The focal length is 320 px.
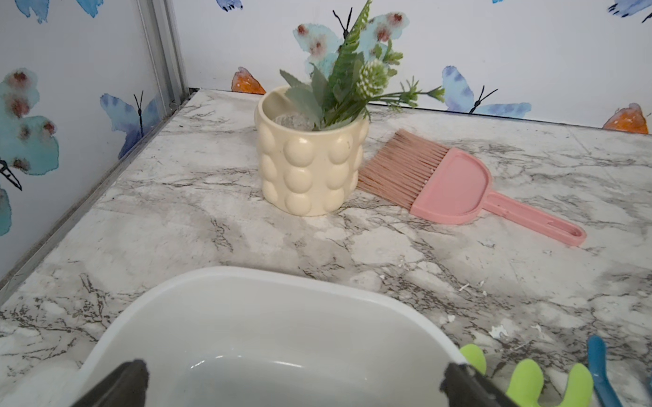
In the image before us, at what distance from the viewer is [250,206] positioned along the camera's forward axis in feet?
0.937

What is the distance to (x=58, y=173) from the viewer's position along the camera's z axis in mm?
301

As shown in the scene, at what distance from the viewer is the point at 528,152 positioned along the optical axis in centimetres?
39.9

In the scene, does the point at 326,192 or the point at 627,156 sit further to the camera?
the point at 627,156

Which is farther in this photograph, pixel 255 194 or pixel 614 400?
pixel 255 194

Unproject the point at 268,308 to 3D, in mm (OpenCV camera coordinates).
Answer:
(-32, 54, 172)

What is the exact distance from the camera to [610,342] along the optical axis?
0.232 metres

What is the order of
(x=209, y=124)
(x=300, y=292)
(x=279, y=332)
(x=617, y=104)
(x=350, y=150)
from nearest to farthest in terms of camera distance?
(x=300, y=292), (x=279, y=332), (x=350, y=150), (x=209, y=124), (x=617, y=104)

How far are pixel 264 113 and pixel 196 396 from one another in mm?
195

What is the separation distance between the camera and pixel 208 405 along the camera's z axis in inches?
6.82

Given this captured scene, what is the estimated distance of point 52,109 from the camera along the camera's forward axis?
285 millimetres

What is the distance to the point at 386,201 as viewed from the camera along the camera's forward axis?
0.309 m

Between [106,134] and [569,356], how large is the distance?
0.479 meters

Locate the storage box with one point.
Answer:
[267,277]

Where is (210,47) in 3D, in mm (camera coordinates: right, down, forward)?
(-172, -215, 446)

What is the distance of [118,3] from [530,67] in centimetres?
53.1

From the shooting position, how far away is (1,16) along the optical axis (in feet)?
0.758

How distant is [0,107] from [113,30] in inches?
6.41
